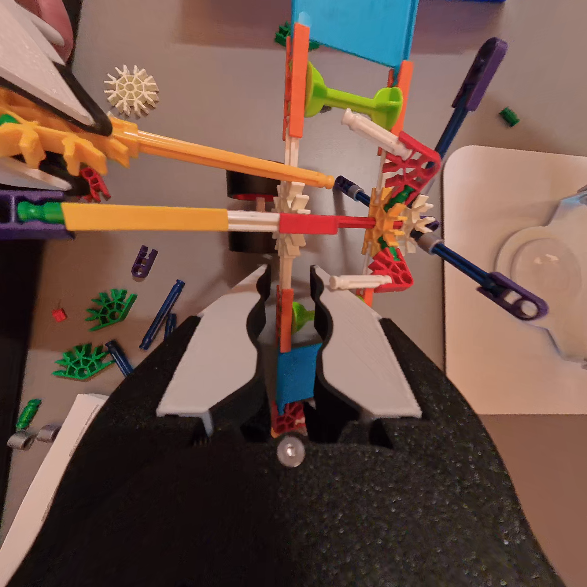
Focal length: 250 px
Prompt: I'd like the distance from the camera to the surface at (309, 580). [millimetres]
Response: Estimated at 37 mm.

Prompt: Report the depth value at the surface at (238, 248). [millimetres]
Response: It's about 165 mm away.

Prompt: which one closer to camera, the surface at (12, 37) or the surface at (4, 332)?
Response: That would be the surface at (12, 37).

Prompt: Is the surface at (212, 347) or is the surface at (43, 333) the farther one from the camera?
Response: The surface at (43, 333), it's more distant.

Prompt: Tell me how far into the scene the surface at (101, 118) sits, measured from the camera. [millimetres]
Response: Maybe 67 mm.

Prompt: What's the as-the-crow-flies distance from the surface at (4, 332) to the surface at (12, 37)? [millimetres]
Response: My estimate is 180 mm.

